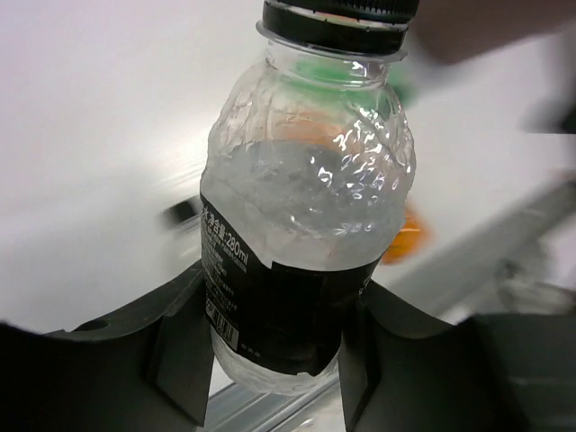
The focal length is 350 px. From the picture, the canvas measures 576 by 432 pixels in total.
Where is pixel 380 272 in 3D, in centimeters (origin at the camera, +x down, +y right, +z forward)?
(6.4, 11.2, 44.0)

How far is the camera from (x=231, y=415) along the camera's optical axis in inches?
13.98

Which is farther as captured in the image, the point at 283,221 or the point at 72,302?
the point at 72,302

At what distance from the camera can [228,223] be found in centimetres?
8.7

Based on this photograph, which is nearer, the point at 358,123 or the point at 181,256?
the point at 358,123

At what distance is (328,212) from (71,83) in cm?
31.2

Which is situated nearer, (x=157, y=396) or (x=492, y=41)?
(x=157, y=396)

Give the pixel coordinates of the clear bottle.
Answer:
(306, 225)

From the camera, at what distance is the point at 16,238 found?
27.8cm

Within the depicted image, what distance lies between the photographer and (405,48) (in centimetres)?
44.0

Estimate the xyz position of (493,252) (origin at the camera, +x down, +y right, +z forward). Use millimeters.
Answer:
(49, 314, 538)

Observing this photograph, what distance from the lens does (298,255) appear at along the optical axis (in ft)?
0.263

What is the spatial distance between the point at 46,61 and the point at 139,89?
73 millimetres

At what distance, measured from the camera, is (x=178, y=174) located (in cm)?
33.4

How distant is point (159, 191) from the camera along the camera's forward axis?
0.326m

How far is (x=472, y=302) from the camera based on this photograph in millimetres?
513

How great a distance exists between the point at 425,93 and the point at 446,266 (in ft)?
0.795

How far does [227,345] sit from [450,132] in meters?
0.490
